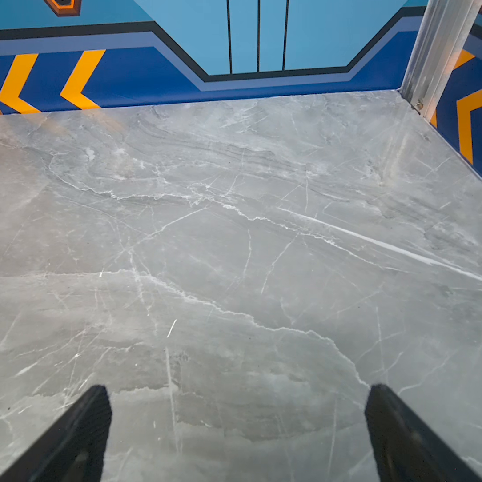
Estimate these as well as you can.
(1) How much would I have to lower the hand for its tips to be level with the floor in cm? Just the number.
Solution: 7.7
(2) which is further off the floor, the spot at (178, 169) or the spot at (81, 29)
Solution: spot at (81, 29)
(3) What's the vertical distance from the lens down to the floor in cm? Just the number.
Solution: 18.1
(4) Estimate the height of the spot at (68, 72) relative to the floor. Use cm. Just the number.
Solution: 2.8
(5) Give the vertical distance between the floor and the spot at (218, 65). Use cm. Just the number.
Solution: 2.6
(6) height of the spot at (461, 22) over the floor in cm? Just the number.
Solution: 7.0
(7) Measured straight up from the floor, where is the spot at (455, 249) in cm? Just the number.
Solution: 0.0
